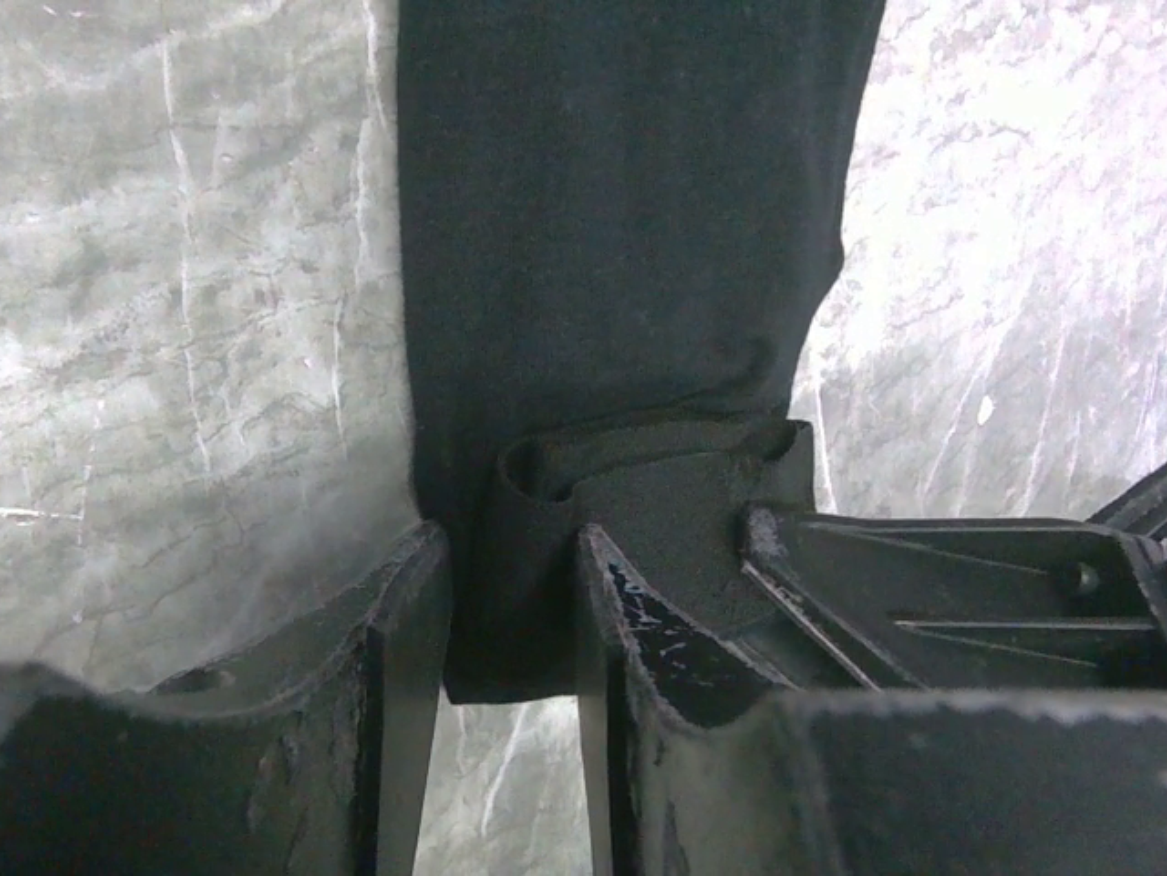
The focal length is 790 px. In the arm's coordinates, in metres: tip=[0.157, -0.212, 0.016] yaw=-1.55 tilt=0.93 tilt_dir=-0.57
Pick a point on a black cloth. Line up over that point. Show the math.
Black cloth: at (624, 128)
Spot straight below the gripper: (507, 535)
Gap right in the picture ≈ 0.030 m
Gap up in the picture ≈ 0.077 m
Picture right, in the arm's axes = (cos(yaw), sin(yaw)) = (cos(-1.55), sin(-1.55)) = (0.021, -1.000)
Picture up, in the arm's axes = (-sin(yaw), cos(yaw)) = (1.000, 0.021)
Move = gap right × picture right + gap up × picture up = 0.030 × (0.021, -1.000) + 0.077 × (1.000, 0.021) = (0.078, -0.028) m
New position = tip + move = (0.157, -0.212) + (0.078, -0.028) = (0.235, -0.240) m
Distance to move = √(0.078² + (-0.028)²) = 0.083 m
Lined up already (within 0.02 m)? 0.083 ≥ 0.02, so no
